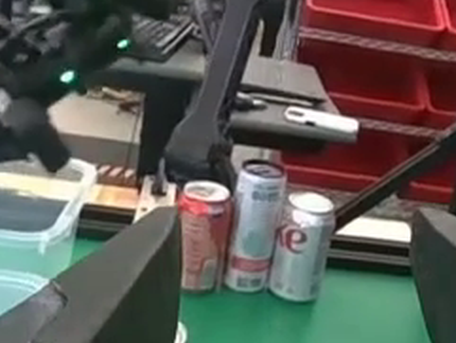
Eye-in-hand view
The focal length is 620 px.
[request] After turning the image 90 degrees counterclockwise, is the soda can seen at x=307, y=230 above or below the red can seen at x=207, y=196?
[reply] above
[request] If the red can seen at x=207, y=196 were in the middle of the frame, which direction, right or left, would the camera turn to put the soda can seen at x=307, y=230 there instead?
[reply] right
